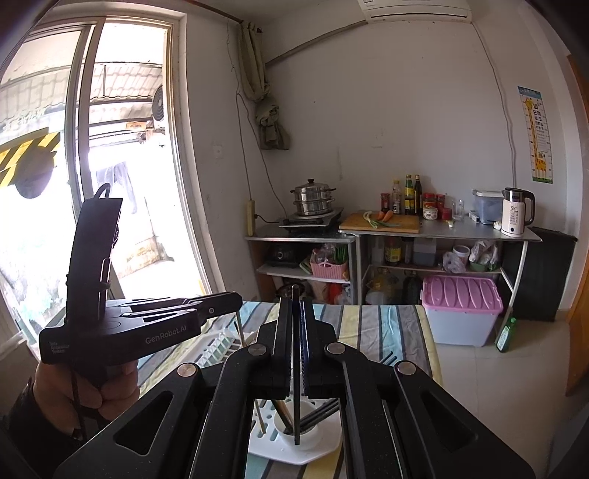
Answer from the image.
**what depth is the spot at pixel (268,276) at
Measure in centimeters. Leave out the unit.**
170.9

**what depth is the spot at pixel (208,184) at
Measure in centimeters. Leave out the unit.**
122.4

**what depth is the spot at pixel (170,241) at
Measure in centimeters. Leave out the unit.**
296.5

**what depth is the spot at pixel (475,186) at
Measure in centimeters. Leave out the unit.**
107.5

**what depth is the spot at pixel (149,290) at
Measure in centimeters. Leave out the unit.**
242.9

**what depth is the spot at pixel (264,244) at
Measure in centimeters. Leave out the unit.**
162.8

